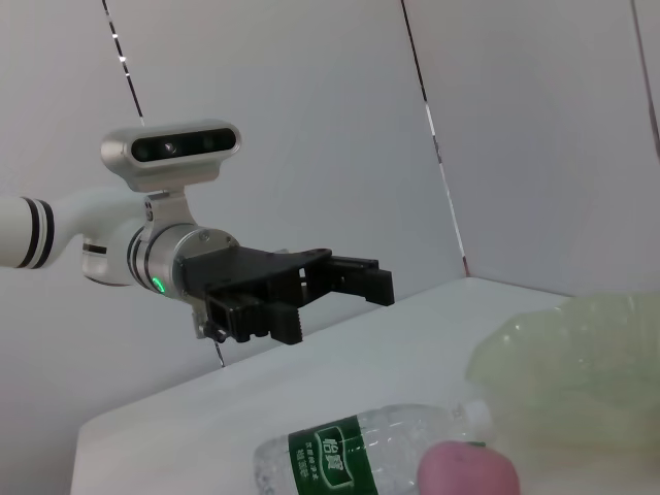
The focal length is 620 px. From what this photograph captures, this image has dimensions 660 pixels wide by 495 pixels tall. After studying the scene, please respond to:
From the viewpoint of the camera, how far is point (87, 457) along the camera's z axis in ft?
2.287

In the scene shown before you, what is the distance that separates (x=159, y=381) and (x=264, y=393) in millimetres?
212

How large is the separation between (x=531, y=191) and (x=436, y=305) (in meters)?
0.219

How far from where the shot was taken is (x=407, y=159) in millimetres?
935

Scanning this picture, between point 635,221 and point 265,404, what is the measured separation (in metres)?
0.437

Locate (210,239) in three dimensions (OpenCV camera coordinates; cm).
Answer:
(-8.8, -0.7, 43.7)

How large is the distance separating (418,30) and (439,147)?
170 mm

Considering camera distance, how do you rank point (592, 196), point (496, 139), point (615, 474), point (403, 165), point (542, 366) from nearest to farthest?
point (615, 474) < point (542, 366) < point (592, 196) < point (496, 139) < point (403, 165)

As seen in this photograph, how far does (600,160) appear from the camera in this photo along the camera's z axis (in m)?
0.649

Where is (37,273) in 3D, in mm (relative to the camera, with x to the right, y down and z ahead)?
(-386, 32, 813)

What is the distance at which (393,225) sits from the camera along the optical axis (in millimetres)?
944

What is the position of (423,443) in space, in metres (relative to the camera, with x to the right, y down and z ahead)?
(0.061, 0.138, 0.444)

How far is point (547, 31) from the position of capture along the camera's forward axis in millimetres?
660

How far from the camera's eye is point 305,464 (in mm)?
429

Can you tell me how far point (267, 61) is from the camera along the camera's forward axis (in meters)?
0.856

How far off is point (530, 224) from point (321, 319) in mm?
335

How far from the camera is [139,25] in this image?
0.804m

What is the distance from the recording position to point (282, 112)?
0.872 metres

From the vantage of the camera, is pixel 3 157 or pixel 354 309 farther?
pixel 354 309

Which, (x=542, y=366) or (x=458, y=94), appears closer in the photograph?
(x=542, y=366)

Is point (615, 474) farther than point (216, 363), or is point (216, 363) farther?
point (216, 363)

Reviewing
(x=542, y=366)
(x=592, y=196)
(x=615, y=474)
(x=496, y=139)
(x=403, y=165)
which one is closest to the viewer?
(x=615, y=474)

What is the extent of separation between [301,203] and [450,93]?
0.258 m
